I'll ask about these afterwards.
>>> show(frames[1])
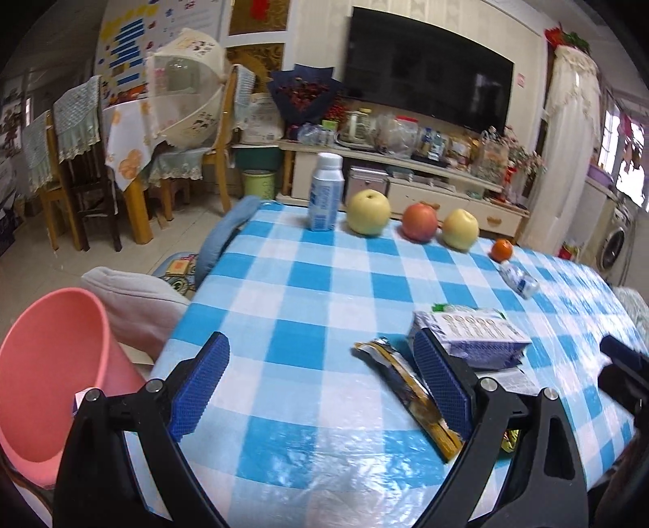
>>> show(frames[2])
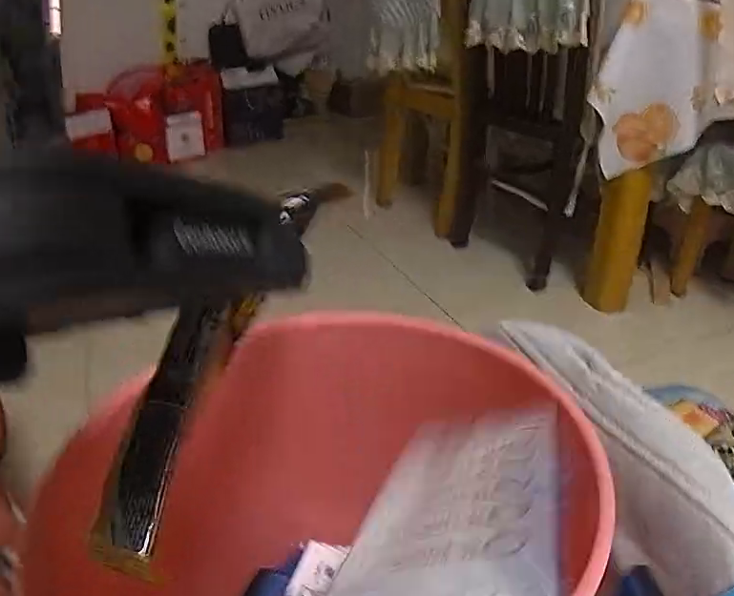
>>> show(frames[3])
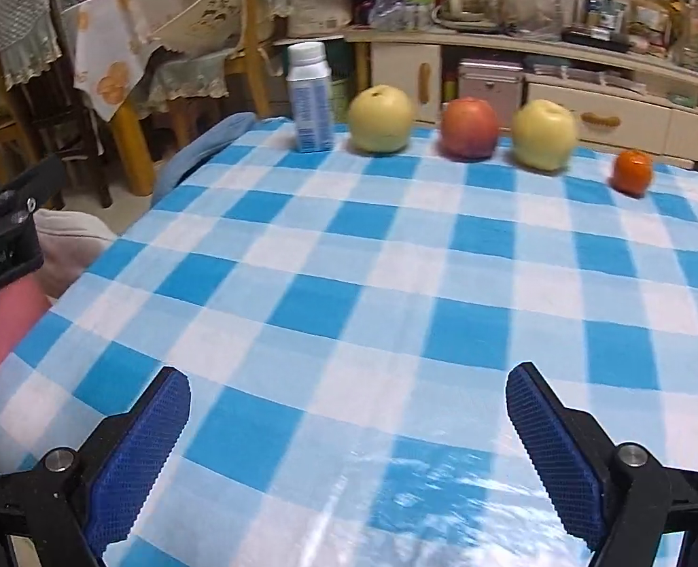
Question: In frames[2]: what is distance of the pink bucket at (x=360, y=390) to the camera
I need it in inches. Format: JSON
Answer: {"estimate_in": 11.5}

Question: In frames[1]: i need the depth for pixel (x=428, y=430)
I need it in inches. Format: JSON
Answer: {"estimate_in": 6.5}

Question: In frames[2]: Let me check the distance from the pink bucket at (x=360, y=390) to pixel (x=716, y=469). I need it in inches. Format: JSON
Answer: {"estimate_in": 7.2}

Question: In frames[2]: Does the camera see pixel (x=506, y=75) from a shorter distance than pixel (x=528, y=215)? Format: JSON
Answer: {"estimate": true}

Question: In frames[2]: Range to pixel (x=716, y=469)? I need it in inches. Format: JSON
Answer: {"estimate_in": 9.5}

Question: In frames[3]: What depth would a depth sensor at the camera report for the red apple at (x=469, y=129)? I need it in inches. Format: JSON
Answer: {"estimate_in": 16.8}

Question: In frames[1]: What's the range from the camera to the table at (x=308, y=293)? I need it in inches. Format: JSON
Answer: {"estimate_in": 12.0}

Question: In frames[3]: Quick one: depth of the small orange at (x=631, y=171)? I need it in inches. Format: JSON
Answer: {"estimate_in": 14.4}

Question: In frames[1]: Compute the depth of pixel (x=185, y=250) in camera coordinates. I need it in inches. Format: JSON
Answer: {"estimate_in": 44.5}

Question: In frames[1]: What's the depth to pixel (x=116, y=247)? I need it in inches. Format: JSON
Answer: {"estimate_in": 41.0}

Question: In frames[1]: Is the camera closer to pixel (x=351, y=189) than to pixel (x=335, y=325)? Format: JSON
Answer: {"estimate": false}

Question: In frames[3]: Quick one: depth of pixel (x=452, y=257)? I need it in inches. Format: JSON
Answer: {"estimate_in": 13.1}

